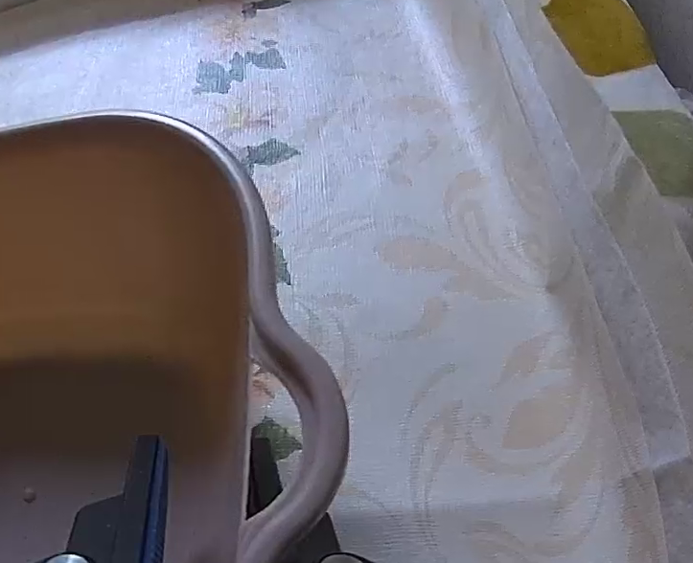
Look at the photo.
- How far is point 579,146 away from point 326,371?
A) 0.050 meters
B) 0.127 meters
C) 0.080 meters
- C
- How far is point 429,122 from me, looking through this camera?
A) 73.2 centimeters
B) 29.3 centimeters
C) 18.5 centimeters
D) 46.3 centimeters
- C
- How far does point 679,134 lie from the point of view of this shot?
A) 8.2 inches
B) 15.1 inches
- B
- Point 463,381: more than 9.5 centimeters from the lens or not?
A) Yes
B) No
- A
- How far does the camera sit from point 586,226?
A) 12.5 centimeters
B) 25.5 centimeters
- A
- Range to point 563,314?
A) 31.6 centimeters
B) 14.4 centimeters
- B
